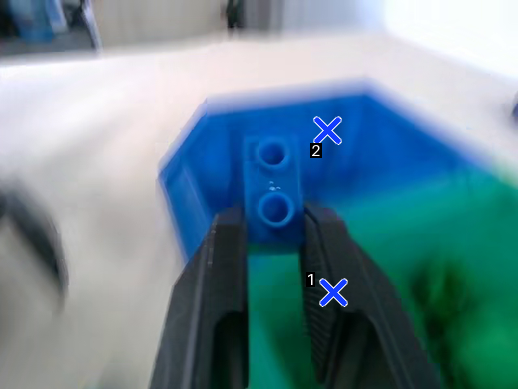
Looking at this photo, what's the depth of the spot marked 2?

269 mm

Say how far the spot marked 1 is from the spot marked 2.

224 mm

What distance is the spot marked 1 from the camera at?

62 mm

